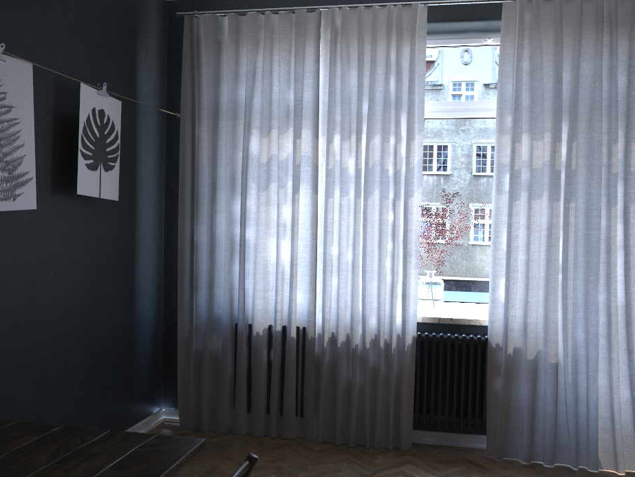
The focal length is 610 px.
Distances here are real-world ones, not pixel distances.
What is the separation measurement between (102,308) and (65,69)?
134 centimetres

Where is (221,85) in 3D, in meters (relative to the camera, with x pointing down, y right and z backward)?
(-1.02, -0.64, -4.09)

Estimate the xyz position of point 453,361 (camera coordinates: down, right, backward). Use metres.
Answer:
(0.77, 0.86, -3.81)

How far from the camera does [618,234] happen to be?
3.56 metres

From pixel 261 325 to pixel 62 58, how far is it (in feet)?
6.37

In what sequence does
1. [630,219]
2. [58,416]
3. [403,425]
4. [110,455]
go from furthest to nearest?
[403,425]
[630,219]
[58,416]
[110,455]

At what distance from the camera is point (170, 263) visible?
4.32m

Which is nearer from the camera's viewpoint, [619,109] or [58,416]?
[58,416]

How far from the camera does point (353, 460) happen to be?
11.8 ft

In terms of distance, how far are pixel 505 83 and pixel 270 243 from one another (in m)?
1.77

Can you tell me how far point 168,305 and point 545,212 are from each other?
2.60 meters

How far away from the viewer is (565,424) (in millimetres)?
3600

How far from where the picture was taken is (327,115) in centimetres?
391

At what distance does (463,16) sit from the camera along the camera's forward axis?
3907 mm

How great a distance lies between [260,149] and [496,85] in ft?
5.33

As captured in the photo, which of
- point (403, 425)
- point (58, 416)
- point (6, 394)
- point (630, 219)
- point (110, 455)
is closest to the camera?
point (110, 455)

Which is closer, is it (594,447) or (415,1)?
(594,447)

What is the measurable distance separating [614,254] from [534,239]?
45 centimetres

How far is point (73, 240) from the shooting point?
3.28m

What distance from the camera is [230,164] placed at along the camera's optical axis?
13.2 ft

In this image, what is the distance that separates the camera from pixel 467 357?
391 cm

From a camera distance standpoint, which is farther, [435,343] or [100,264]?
[435,343]

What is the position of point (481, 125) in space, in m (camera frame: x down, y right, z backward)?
(-0.75, 1.10, -4.09)
